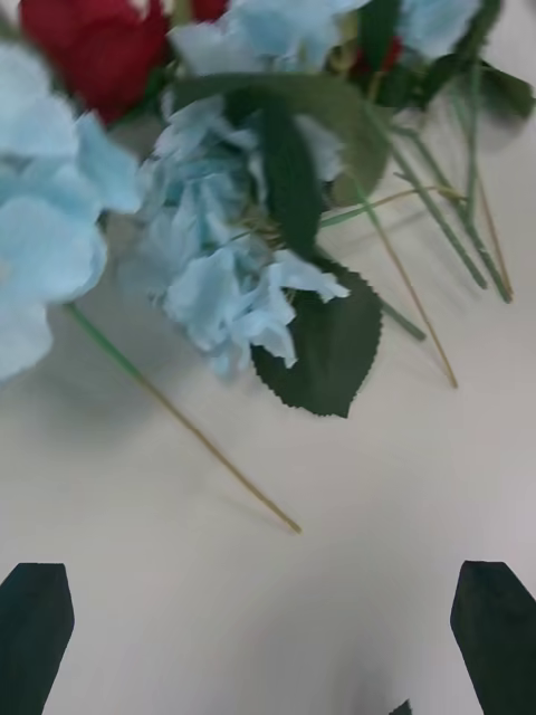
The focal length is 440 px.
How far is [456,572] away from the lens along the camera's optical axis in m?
0.303

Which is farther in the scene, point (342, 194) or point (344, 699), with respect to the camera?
point (342, 194)

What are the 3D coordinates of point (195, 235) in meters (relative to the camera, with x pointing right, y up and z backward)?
(-0.034, 0.060, -0.215)

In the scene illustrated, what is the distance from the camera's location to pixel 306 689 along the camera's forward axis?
250 millimetres

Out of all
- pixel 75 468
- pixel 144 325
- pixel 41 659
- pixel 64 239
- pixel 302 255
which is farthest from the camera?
pixel 144 325

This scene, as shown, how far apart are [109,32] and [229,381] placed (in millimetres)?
199

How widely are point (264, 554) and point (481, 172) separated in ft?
1.262

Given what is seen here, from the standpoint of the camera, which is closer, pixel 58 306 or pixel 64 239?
pixel 64 239

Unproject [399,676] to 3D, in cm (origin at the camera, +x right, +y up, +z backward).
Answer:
(8.4, -20.1, -27.2)

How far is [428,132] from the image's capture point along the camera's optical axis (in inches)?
15.43

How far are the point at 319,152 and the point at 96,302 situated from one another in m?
0.151

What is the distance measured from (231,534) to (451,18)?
0.396 m

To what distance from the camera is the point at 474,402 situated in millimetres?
343

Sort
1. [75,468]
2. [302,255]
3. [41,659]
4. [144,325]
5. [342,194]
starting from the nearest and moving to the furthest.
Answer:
[41,659], [302,255], [75,468], [144,325], [342,194]

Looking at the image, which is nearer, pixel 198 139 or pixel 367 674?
pixel 198 139

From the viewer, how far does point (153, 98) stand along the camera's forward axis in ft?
0.862

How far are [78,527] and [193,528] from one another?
0.199ft

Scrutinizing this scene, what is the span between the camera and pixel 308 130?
223 millimetres

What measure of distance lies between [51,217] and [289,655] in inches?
10.14

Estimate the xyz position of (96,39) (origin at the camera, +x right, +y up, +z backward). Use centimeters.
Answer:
(-8.7, 16.5, -22.4)

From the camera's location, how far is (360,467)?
0.293m

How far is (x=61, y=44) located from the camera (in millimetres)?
226

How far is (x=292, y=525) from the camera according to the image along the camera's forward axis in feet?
0.877
